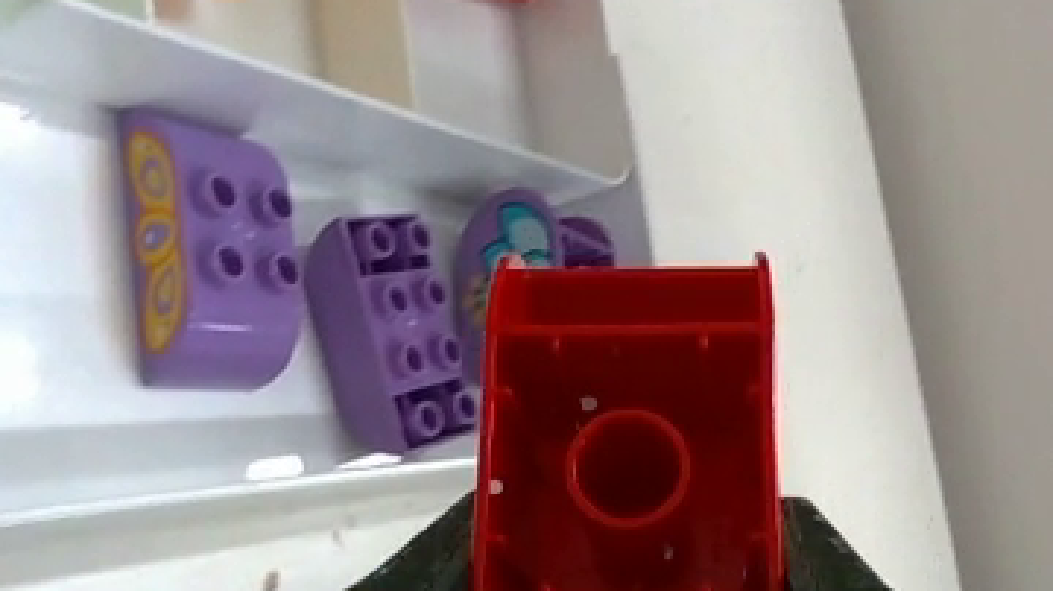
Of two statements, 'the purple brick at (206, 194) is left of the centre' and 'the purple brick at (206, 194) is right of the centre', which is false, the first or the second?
The second

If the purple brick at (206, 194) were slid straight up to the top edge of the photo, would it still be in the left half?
Yes

